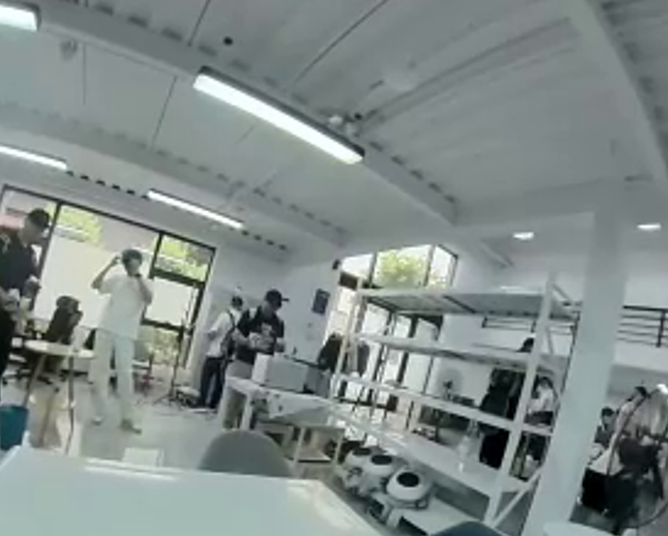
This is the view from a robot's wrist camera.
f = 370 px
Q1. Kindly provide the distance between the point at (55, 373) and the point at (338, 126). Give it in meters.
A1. 3.26 m

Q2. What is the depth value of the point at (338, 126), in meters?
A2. 2.52 m

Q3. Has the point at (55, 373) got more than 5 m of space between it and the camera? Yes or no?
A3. no

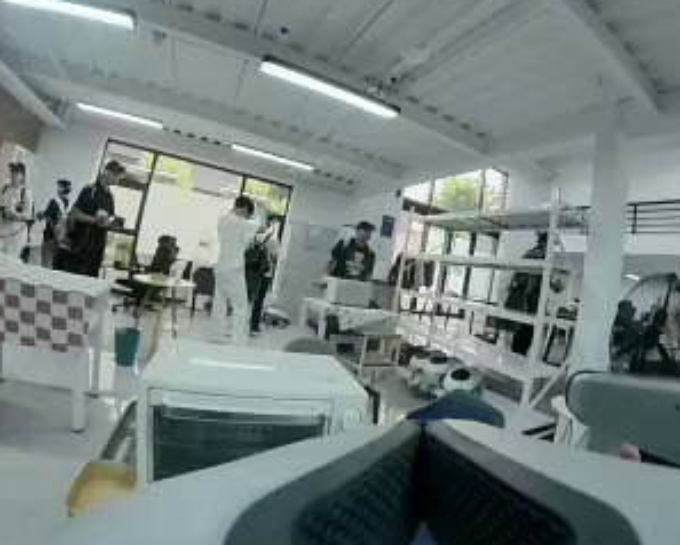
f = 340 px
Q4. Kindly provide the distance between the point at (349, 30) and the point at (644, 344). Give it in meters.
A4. 3.08 m

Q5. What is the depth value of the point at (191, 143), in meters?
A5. 4.95 m

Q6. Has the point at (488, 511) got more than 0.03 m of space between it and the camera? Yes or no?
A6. yes

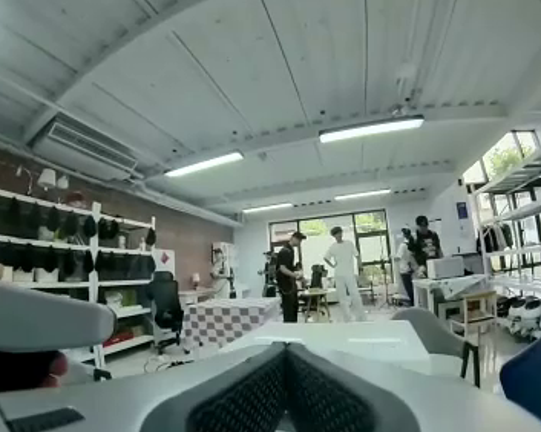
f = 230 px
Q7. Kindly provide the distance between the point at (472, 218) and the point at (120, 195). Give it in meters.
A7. 7.35 m

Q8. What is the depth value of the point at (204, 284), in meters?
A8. 5.06 m

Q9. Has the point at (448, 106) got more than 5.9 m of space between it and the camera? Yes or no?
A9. no

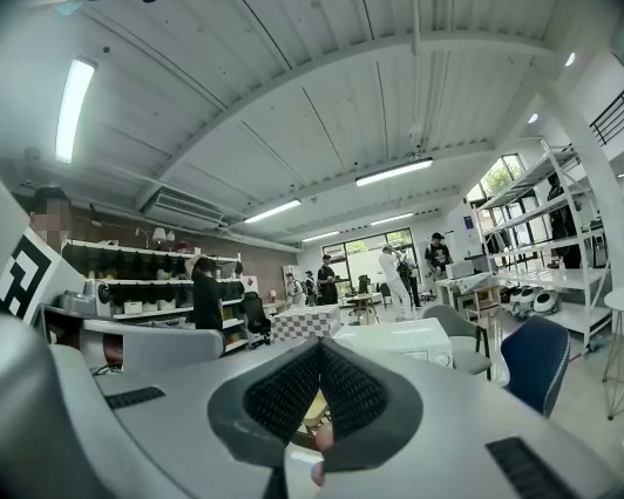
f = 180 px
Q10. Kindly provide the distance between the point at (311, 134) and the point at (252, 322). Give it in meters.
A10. 3.42 m

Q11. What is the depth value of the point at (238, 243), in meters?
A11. 4.49 m

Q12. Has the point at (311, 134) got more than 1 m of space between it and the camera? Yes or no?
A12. yes

